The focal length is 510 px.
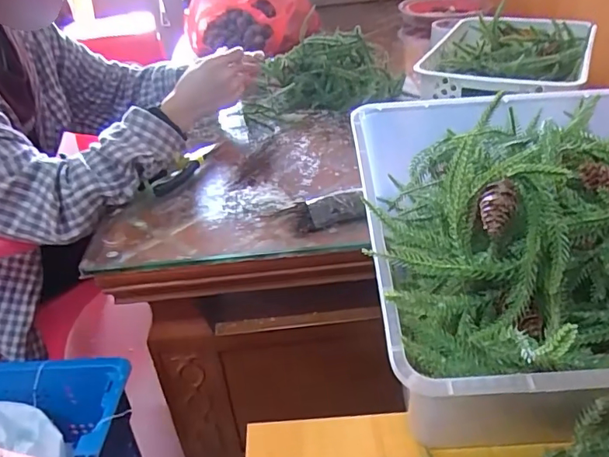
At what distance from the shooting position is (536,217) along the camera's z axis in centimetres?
31.4

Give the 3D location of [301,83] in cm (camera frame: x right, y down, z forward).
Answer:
(-0.5, -26.4, 92.7)

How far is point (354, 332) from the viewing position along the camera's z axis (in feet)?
2.206

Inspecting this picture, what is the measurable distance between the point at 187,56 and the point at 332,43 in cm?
50.9

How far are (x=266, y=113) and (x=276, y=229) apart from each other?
1.073 ft

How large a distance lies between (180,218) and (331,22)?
4.487 feet

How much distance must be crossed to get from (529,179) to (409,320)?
0.394ft

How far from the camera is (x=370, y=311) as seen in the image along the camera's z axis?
675mm

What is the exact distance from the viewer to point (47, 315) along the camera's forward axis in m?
0.883

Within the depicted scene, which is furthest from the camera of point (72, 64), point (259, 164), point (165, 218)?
point (72, 64)

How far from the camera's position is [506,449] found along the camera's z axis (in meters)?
0.386

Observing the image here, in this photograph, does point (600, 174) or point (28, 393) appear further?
point (28, 393)

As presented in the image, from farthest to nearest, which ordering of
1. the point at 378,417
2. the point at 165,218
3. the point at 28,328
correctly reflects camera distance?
the point at 28,328
the point at 165,218
the point at 378,417

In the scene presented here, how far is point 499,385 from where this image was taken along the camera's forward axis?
0.277m

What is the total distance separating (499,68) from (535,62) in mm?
47

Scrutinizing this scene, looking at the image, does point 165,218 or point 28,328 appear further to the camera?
point 28,328

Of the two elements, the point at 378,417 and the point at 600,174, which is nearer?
the point at 600,174

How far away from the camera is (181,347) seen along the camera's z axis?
0.663m

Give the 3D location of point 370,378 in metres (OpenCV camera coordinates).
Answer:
(0.091, 0.208, 0.704)

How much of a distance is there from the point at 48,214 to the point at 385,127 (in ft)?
1.412

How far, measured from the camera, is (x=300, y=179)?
70.1cm

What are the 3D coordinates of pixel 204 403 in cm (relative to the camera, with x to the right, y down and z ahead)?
(-14.6, 25.6, 74.2)

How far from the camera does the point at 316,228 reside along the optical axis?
0.589 metres
